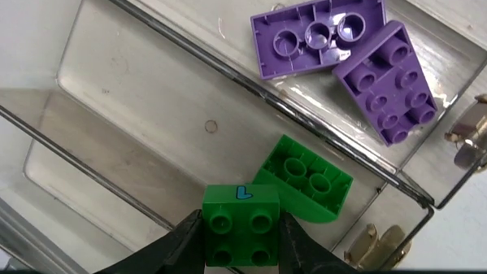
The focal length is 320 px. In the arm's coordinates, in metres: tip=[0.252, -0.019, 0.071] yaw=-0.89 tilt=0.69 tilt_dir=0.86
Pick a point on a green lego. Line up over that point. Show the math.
Green lego: at (241, 214)
Spot straight below the gripper: (242, 218)
Error right in the image ≈ 0.001 m
Error up in the image ≈ 0.007 m
Image right, in the arm's axes = (cos(yaw), sin(yaw)) = (cos(-0.89), sin(-0.89)) = (0.629, -0.777)
Image up, in the arm's axes = (-sin(yaw), cos(yaw)) = (0.777, 0.629)
Move = error right × image right + error up × image up = 0.001 × (0.629, -0.777) + 0.007 × (0.777, 0.629) = (0.006, 0.004) m
Target = tip + move = (0.252, -0.019) + (0.006, 0.004) = (0.258, -0.015) m
Length of the move = √(0.006² + 0.004²) = 0.007 m
Lined up to begin with (within 0.02 m)? 0.007 < 0.02, so yes
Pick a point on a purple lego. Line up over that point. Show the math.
Purple lego: at (307, 36)
Spot straight below the gripper: (242, 218)
Error right in the image ≈ 0.027 m
Error up in the image ≈ 0.086 m
Image right, in the arm's axes = (cos(yaw), sin(yaw)) = (cos(-0.89), sin(-0.89)) = (0.629, -0.777)
Image up, in the arm's axes = (-sin(yaw), cos(yaw)) = (0.777, 0.629)
Move = error right × image right + error up × image up = 0.027 × (0.629, -0.777) + 0.086 × (0.777, 0.629) = (0.084, 0.033) m
Target = tip + move = (0.252, -0.019) + (0.084, 0.033) = (0.336, 0.014) m
Length of the move = √(0.084² + 0.033²) = 0.090 m
Lined up to begin with (within 0.02 m)? 0.090 ≥ 0.02, so no
